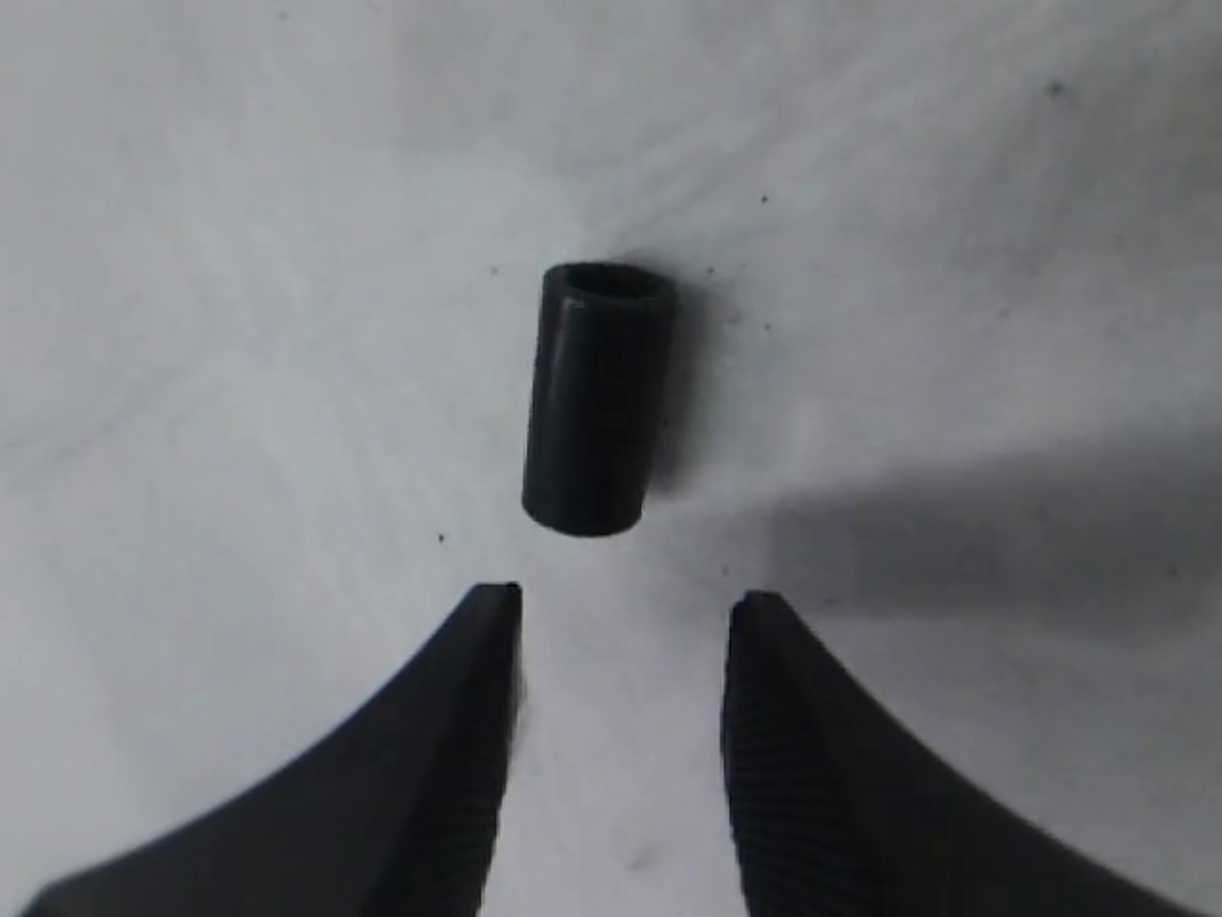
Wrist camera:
For a two-finger grasp, how wide is the short black cylindrical sleeve at 602,402? Measure in inches. Just about 0.7 inches.
Need to know how long the short black cylindrical sleeve at 602,402 is before moving on. Measure in inches. Looks like 1.5 inches.
